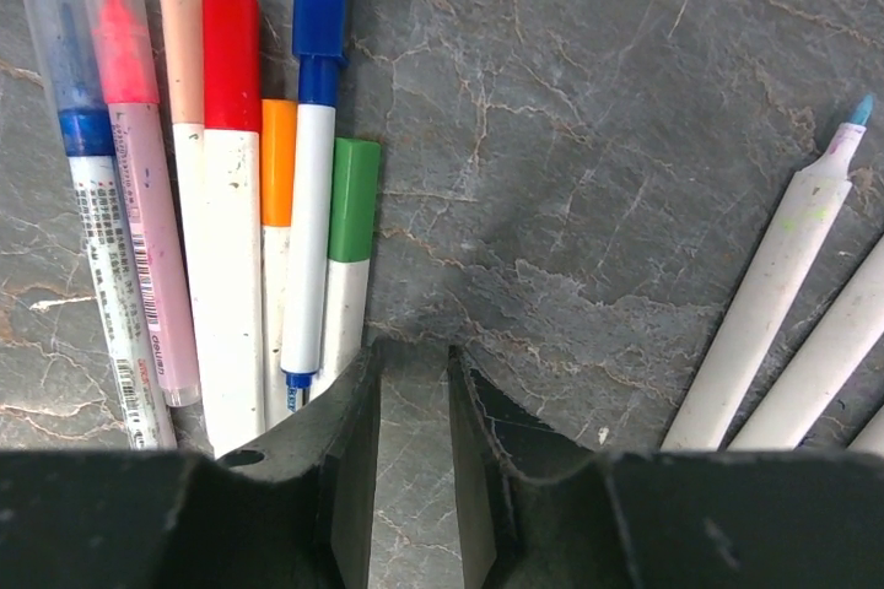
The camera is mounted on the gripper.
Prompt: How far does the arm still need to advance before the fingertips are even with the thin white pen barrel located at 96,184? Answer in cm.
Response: about 2.2cm

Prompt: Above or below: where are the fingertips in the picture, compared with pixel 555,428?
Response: above

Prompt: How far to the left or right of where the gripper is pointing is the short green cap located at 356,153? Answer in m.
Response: 0.014m to the left

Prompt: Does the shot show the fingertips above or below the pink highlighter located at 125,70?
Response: below

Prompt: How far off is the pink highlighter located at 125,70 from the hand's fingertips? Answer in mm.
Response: about 101mm

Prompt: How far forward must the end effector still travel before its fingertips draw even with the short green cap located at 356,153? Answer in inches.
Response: about 1.0in

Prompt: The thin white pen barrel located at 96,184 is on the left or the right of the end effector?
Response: left

